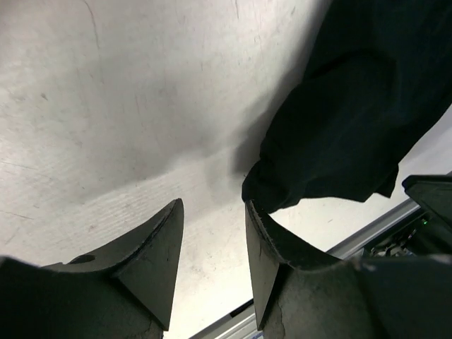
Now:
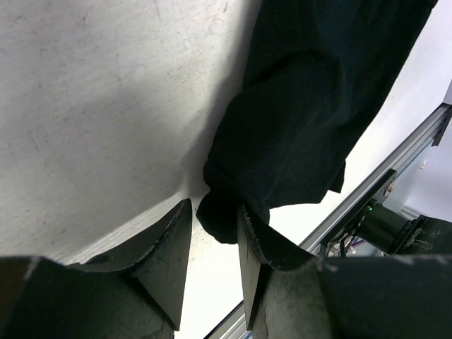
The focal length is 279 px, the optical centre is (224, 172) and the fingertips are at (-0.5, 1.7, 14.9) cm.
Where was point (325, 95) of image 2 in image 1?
[378, 93]
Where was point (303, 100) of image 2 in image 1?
[356, 95]
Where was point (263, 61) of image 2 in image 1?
[323, 58]
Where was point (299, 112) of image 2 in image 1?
[351, 106]
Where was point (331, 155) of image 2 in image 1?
[383, 155]
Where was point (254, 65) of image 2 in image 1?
[315, 61]
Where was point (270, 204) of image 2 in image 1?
[313, 193]
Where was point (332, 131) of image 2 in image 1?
[386, 131]
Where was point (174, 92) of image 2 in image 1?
[241, 78]
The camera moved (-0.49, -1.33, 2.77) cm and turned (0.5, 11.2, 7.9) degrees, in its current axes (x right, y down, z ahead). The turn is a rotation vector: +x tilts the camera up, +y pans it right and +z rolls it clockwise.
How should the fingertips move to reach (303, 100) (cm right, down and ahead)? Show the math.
Same point in image 1: (356, 95)
Lens distortion: small
With the camera's turn undone = (356, 95) rotated by (-0.5, -11.2, -7.9) degrees = (284, 90)
Disparity in x = 284 − 303 = -19 px
Pixels from centre = 284 − 224 = 60 px
Depth = (focal length × move right − pixels from centre × move ahead) ÷ disparity = (279 × (-0.49) − 60 × 2.77) ÷ (-19) = (-136.71 − 166.2) ÷ (-19) = -302.91 ÷ (-19) = 15.9 cm
Right of the camera = (x − centre x) × depth ÷ focal length = (303 − 224) × 15.9 ÷ 279 = 4.5 cm
Down from the camera = (y − centre y) × depth ÷ focal length = (100 − 172) × 15.9 ÷ 279 = -4.1 cm
Offset = (right, down, depth) − fingertips = (4.5, -4.1, 15.9) − (-0.5, 1.7, 14.9) = (5.0, -5.8, 1.0) cm
Is that point where the fingertips would close? no
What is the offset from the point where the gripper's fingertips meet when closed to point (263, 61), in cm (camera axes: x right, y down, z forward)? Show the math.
Same point in image 1: (323, 58)
Lens distortion: small
With the camera's turn undone = (323, 58) rotated by (-0.5, -11.2, -7.9) degrees = (249, 57)
Disparity in x = 249 − 263 = -14 px
Pixels from centre = 249 − 224 = 25 px
Depth = (focal length × move right − pixels from centre × move ahead) ÷ disparity = (279 × (-0.49) − 25 × 2.77) ÷ (-14) = (-136.71 − 69.25) ÷ (-14) = -205.96 ÷ (-14) = 14.7 cm
Right of the camera = (x − centre x) × depth ÷ focal length = (263 − 224) × 14.7 ÷ 279 = 2.1 cm
Down from the camera = (y − centre y) × depth ÷ focal length = (61 − 172) × 14.7 ÷ 279 = -5.8 cm
Offset = (right, down, depth) − fingertips = (2.1, -5.8, 14.7) − (-0.5, 1.7, 14.9) = (2.6, -7.5, -0.2) cm
Is that point where the fingertips would close? no
